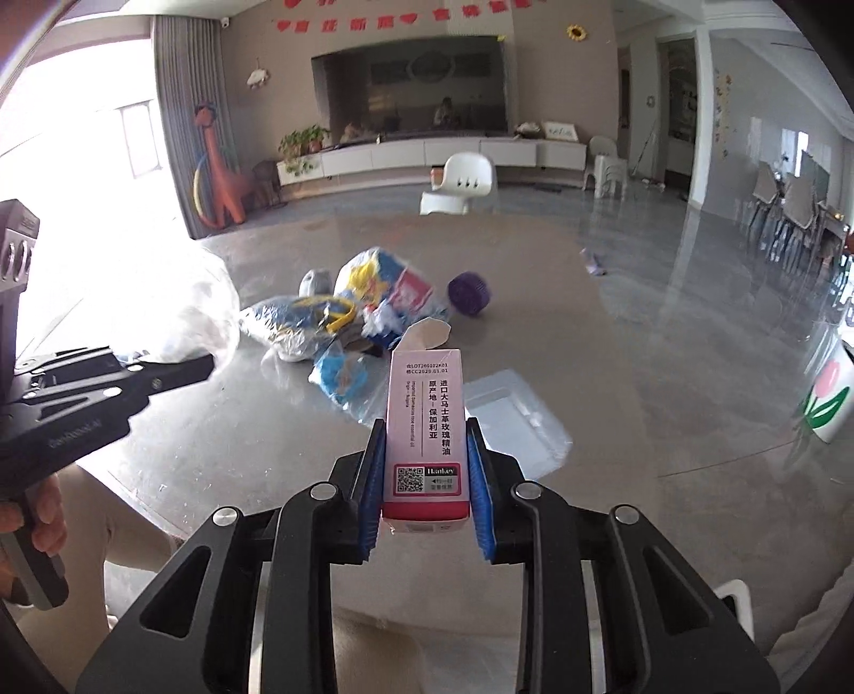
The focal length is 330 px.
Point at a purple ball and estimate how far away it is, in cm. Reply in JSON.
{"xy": [469, 294], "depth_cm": 34.9}
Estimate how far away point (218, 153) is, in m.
2.051
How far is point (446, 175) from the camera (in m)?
1.530
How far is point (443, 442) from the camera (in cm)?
10.5
